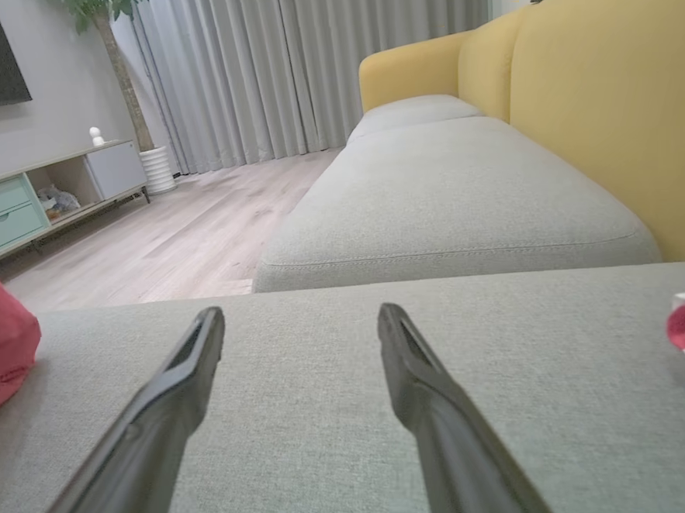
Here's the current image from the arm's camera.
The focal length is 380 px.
A string stretched from the spot at pixel (498, 341) to the spot at pixel (503, 232) would measure 288 mm.
The spot at pixel (538, 321) appears at a camera distance of 289 mm.
The z-distance from the camera to the spot at pixel (46, 54) is 2424 mm.
From the viewpoint of this photo, the spot at pixel (623, 464) is 178 mm away.
Checking the spot at pixel (264, 139) against the spot at pixel (603, 34), the farther from the camera turns out to be the spot at pixel (264, 139).
Between the spot at pixel (503, 232) and the spot at pixel (498, 341), the lens is nearest to the spot at pixel (498, 341).
Measured point to point, the spot at pixel (603, 34) and the spot at pixel (264, 139) are 3185 mm apart.
